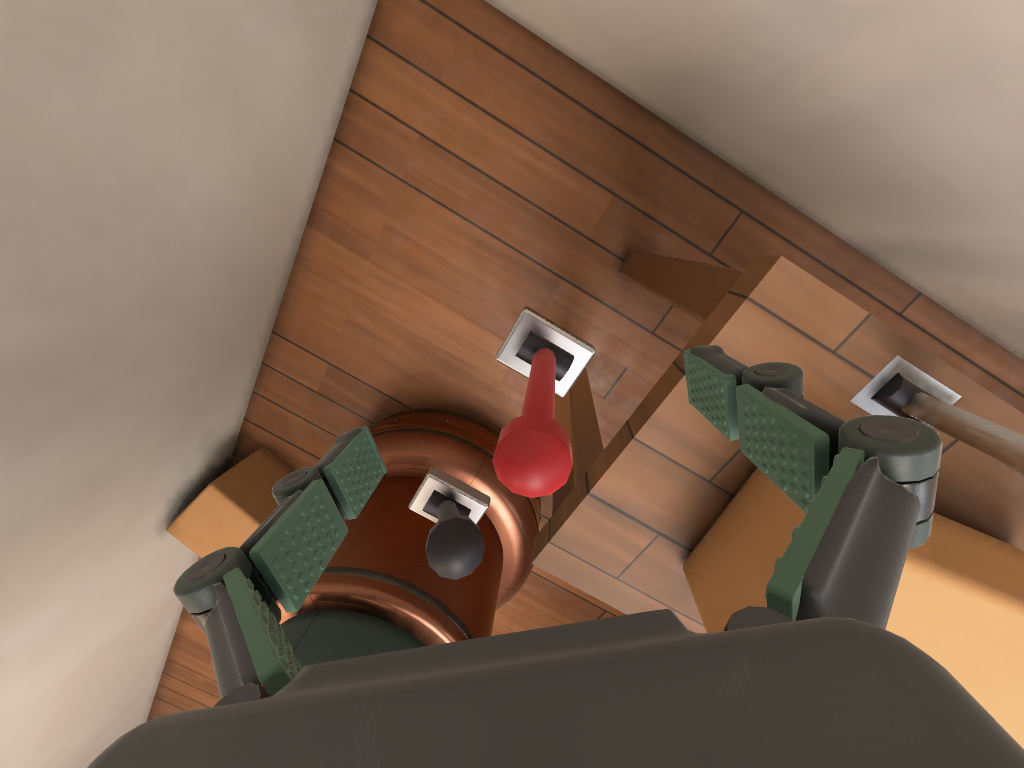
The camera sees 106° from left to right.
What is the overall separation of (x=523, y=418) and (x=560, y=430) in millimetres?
15

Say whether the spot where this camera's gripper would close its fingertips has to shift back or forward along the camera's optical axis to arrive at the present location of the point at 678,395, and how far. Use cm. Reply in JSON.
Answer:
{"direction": "forward", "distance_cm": 10.6}

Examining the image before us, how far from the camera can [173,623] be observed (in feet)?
4.32

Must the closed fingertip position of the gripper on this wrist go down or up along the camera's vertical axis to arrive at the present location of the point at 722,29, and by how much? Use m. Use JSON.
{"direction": "up", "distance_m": 0.386}

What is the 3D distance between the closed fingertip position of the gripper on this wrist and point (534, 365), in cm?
7.1

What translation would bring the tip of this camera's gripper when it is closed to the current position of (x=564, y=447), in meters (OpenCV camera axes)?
(0.014, 0.009, -0.031)

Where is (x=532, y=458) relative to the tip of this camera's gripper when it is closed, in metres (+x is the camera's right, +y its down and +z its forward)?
(0.002, 0.012, -0.036)

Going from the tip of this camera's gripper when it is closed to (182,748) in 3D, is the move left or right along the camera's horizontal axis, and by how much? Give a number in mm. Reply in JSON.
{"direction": "left", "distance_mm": 41}

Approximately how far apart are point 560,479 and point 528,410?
0.04 meters

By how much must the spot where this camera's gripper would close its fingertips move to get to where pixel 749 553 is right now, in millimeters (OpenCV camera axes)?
(153, 99, 88)

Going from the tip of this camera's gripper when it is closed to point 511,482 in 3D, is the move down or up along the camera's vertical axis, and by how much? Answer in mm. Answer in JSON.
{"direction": "down", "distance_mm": 22}

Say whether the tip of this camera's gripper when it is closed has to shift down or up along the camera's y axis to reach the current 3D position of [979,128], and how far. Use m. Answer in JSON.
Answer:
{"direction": "up", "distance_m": 0.238}

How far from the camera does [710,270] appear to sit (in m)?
0.36

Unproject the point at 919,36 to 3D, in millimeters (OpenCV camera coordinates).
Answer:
(312, -266, 297)

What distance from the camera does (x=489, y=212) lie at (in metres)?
0.78

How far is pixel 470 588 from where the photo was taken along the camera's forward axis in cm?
63.1

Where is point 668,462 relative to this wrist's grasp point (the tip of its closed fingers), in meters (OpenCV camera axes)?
(0.114, 0.046, 0.125)

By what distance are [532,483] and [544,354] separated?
131mm

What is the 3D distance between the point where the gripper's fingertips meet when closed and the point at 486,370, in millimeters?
729

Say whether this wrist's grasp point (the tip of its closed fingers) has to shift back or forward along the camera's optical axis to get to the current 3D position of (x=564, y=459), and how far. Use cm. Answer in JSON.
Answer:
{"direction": "back", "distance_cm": 3.1}
